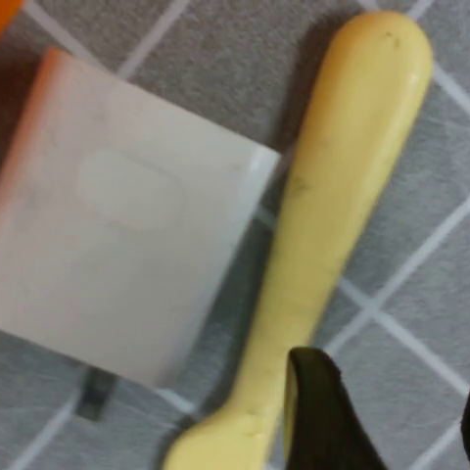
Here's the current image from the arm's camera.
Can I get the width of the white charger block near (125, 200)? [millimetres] 44
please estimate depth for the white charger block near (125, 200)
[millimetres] 105
